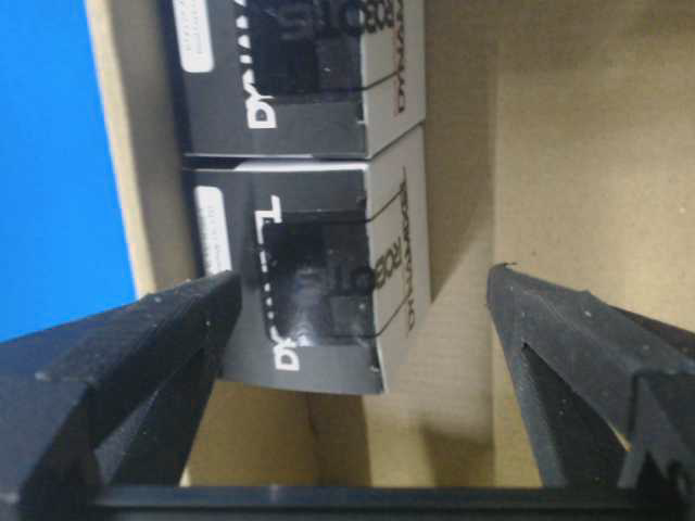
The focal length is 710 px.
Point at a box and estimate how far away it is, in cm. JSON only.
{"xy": [283, 78], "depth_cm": 16.2}
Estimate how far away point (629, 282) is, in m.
0.194
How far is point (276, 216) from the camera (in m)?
0.171
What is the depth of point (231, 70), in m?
0.165
